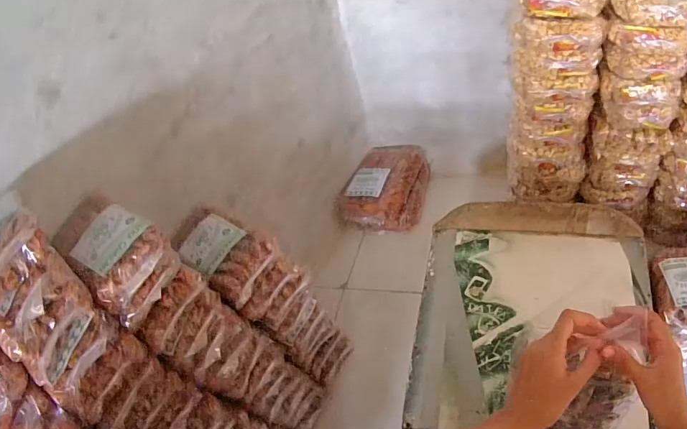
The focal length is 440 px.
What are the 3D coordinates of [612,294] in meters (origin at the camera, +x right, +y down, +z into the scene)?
(0.431, 0.127, 0.609)

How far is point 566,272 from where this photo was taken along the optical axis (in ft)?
2.194

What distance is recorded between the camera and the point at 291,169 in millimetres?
975

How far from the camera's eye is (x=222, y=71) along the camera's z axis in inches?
29.78

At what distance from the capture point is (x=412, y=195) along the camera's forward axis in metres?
1.120

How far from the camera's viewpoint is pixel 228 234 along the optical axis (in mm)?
675

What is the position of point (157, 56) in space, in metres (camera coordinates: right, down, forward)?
(-0.314, -0.250, 0.631)

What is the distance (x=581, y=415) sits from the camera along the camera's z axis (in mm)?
450

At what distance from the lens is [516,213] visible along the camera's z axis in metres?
0.746

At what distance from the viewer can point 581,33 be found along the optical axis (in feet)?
1.948

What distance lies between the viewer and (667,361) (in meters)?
0.308
